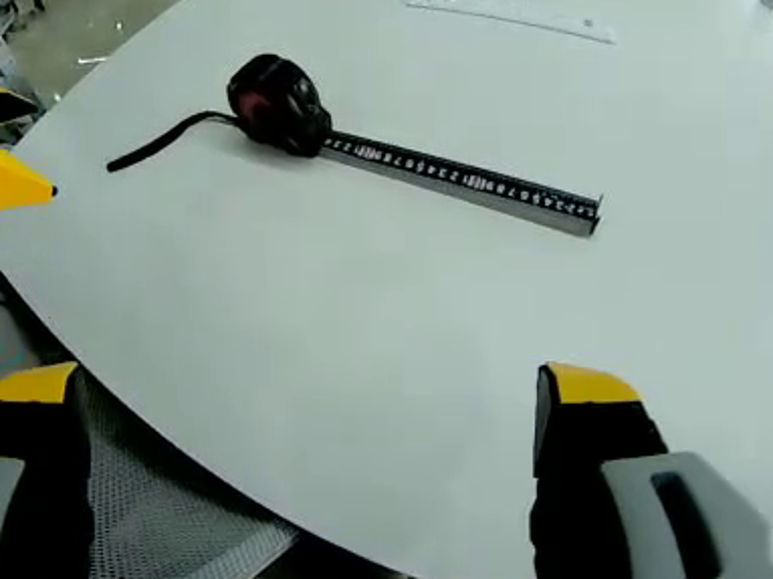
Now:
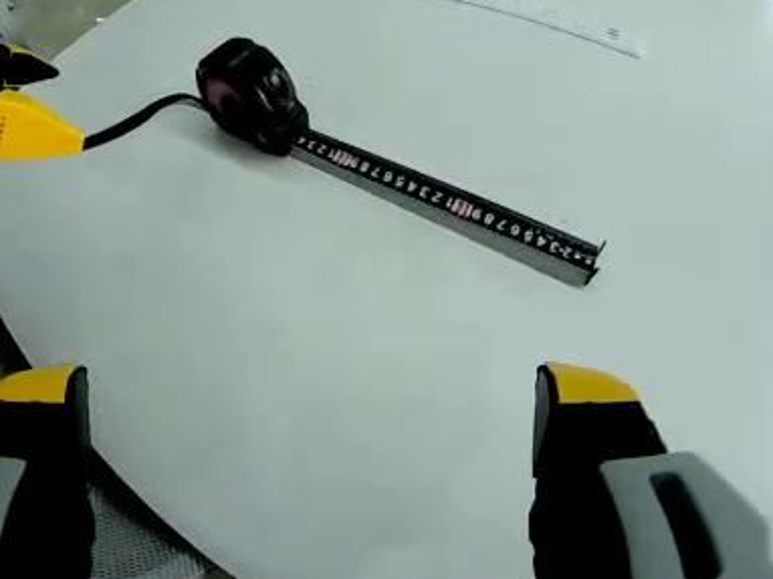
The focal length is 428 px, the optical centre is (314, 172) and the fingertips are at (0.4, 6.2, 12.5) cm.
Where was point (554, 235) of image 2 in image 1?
[558, 195]
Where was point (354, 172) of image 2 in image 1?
[378, 163]
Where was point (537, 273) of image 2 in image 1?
[544, 228]
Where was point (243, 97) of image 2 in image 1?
[275, 106]
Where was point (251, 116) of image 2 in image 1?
[283, 122]
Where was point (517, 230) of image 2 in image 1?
[526, 195]
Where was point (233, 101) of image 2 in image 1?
[265, 110]
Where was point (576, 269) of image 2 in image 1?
[580, 220]
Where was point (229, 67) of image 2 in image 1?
[259, 80]
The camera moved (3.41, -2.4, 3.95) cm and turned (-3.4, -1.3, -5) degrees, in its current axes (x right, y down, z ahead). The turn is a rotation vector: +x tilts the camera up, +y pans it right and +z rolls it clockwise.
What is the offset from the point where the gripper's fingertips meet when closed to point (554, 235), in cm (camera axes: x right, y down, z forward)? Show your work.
Same point in image 1: (558, 195)
Lens distortion: significant, but it mostly cancels in the depth
Without the rotation = (558, 195) rotated by (3.4, 1.3, 5) degrees = (568, 192)
Parallax in y = 192 - 235 = -43 px
Pixels from centre = 192 - 172 = 20 px
Depth = (focal length * move down - pixels from centre * move ahead) / parallax = (428 * (-2.4) - 20 * 3.95) / (-43) = (-1027.2 - 79) / (-43) = -1106.2 / (-43) = 25.7 cm
Right of the camera ~ 16.3 cm
Down from the camera ~ 4.3 cm
From the fingertips = (right, down, depth) - fingertips = (16.3, 4.3, 25.7) - (0.4, 6.2, 12.5) = (15.9, -1.9, 13.2) cm
Between the fingers? no
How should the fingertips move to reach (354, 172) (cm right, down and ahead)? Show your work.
Same point in image 1: (378, 163)
Lens distortion: small
Without the rotation = (378, 163) rotated by (3.4, 1.3, 5) degrees = (390, 144)
Parallax in x = 390 - 354 = 36 px
Pixels from centre = 390 - 314 = 76 px
Depth = (focal length * move right - pixels from centre * move ahead) / parallax = (428 * 3.41 - 76 * 3.95) / 36 = (1459.48 - 300.2) / 36 = 1159.28 / 36 = 32.2 cm
Right of the camera = (x - centre x) * depth / focal length = (354 - 314) * 32.2 / 428 = 3.0 cm
Down from the camera = (y - centre y) * depth / focal length = (172 - 172) * 32.2 / 428 = 0.0 cm
From the fingertips = (right, down, depth) - fingertips = (3.0, 0.0, 32.2) - (0.4, 6.2, 12.5) = (2.6, -6.2, 19.7) cm
Between the fingers? no
